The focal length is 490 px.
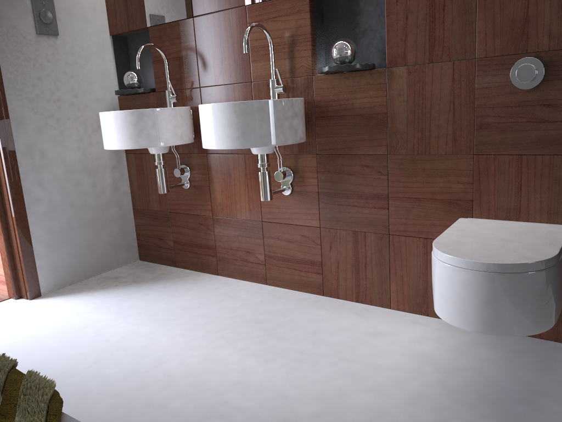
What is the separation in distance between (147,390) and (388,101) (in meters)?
1.30

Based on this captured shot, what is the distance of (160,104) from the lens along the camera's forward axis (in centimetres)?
251

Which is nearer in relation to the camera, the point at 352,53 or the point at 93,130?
the point at 352,53

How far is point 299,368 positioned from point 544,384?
0.73 metres

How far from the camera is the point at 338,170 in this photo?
2.00m

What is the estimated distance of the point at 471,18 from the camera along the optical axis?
1.59m

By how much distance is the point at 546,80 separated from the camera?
1508 mm

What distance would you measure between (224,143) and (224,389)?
2.76 ft

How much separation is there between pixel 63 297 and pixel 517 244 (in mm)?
2030

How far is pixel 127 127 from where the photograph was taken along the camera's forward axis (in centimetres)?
210

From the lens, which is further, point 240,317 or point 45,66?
point 45,66

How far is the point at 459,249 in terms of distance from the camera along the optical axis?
1305mm

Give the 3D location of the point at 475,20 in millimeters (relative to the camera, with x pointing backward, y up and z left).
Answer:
(-1590, 621, -635)

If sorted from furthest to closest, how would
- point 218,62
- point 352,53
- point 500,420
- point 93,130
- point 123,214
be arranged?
point 123,214 → point 93,130 → point 218,62 → point 352,53 → point 500,420

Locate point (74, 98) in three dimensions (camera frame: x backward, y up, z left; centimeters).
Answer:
(-249, 58, 105)

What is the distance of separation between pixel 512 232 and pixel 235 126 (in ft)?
3.18

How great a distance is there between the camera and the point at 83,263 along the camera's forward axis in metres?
2.59

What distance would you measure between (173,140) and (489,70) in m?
1.30

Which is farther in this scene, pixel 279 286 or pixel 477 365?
pixel 279 286

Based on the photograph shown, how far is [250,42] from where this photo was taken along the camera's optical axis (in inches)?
83.2

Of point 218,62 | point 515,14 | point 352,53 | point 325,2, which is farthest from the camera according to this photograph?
point 218,62

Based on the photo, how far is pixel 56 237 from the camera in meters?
2.46

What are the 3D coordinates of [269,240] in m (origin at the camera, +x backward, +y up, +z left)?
(-2.29, -0.14, 0.06)
